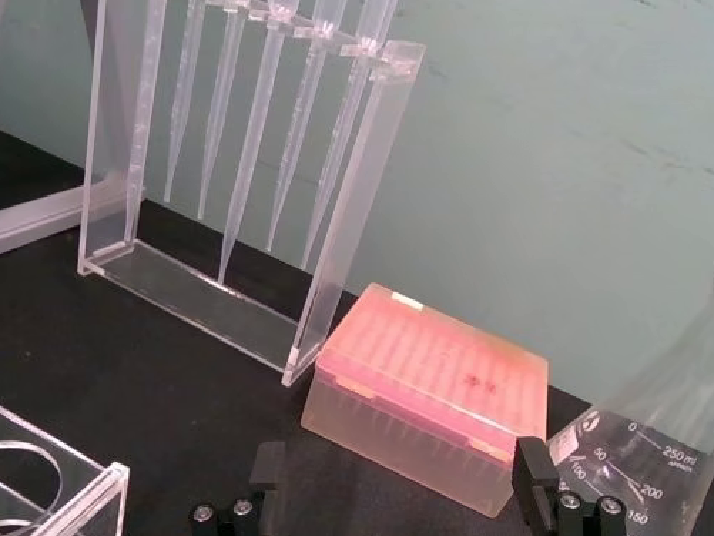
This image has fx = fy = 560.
| estimated depth of point (187,371) | 32 centimetres |
| depth at point (101,365) | 30 centimetres |
| point (663,462) observed depth | 25 centimetres |
